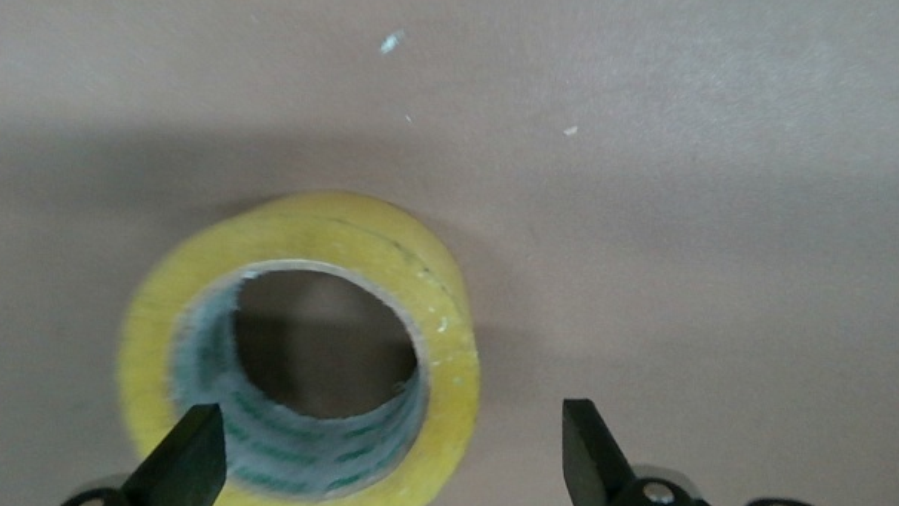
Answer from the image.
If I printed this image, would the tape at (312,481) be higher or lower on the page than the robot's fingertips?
Lower.
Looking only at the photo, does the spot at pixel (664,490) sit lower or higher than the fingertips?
Lower.
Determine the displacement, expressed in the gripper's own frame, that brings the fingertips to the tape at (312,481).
Left 0.027 metres; down 0.031 metres; forward 0.014 metres.
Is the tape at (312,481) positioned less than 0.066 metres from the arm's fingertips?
Yes.
